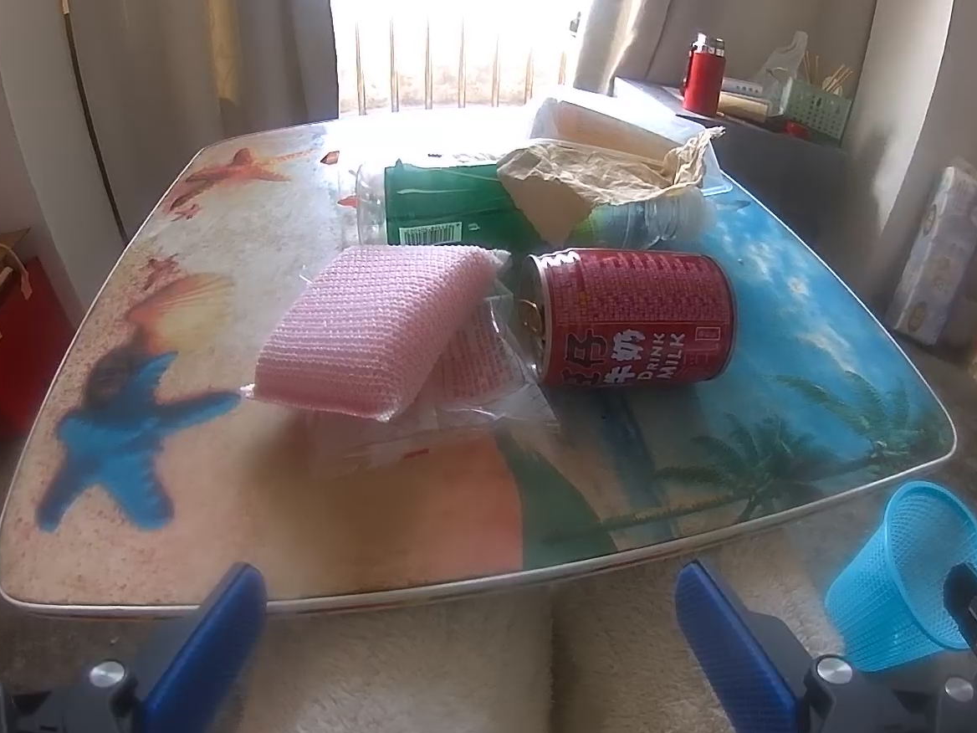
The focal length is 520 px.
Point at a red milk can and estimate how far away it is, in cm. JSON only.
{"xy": [637, 316], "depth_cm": 20.1}
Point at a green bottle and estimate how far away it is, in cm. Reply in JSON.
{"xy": [445, 203], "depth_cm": 26.3}
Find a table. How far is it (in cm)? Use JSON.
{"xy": [77, 563], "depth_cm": 17.5}
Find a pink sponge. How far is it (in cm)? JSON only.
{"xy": [370, 329], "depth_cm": 19.0}
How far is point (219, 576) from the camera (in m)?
0.180
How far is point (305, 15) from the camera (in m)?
0.767
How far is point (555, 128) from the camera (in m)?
0.285
